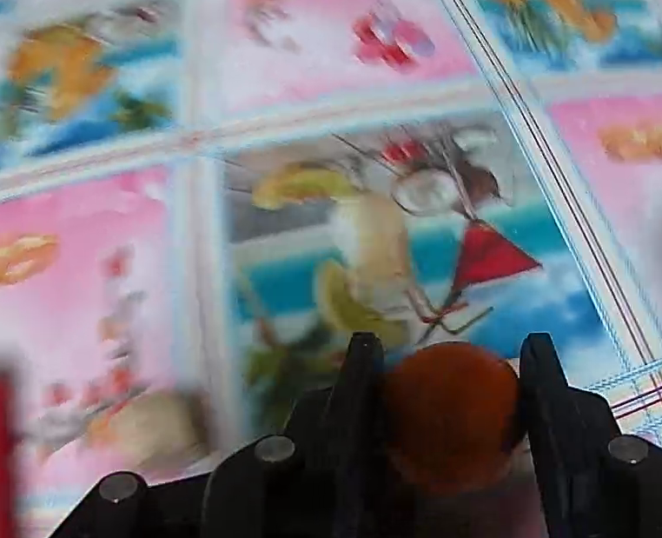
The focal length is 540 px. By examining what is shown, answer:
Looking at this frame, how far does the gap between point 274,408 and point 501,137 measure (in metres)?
0.14

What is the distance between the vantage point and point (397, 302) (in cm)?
18.1

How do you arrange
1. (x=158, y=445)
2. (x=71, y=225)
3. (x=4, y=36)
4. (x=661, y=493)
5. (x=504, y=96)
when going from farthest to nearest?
(x=4, y=36) > (x=504, y=96) > (x=71, y=225) > (x=158, y=445) > (x=661, y=493)

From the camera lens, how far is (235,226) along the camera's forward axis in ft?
0.66

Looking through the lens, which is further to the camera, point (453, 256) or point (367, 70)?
point (367, 70)

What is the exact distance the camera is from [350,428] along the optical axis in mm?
92

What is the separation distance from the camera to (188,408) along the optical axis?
0.548 feet

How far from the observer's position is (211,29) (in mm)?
268

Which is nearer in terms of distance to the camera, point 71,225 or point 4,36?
point 71,225

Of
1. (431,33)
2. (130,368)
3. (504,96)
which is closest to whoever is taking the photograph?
(130,368)

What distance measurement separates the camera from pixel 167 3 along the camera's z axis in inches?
11.26

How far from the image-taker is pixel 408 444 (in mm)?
107

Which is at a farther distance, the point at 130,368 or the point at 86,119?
the point at 86,119

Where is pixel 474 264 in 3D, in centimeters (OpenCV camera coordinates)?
(5.1, -0.1, 18.6)

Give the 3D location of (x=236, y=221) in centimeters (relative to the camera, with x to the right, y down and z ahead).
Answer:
(-3.6, -1.7, 20.2)

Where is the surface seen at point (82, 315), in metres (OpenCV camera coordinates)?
(-0.093, 0.019, 0.185)

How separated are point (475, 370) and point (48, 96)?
0.26 m

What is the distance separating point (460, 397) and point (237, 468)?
0.156 feet

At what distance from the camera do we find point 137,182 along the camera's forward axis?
0.705 feet

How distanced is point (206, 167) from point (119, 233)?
45 mm

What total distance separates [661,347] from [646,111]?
0.13 m

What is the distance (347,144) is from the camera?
0.714 feet

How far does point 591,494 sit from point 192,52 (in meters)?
0.26
